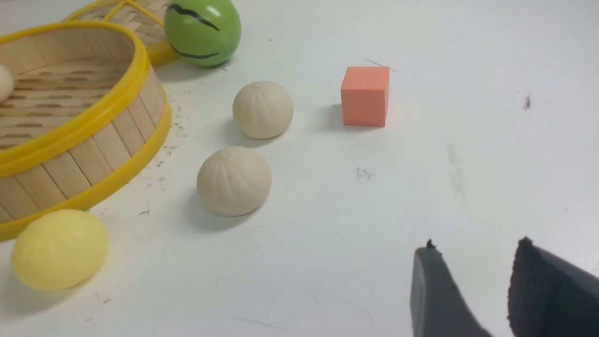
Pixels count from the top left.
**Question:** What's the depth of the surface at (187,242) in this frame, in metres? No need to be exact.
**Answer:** 0.28 metres

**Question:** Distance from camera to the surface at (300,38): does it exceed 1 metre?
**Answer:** no

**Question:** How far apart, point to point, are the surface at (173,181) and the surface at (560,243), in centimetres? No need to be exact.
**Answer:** 27 centimetres

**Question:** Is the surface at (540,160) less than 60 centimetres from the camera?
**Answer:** yes

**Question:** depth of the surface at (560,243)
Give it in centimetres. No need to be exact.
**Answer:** 25 centimetres

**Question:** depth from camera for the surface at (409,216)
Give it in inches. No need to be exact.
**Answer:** 11 inches

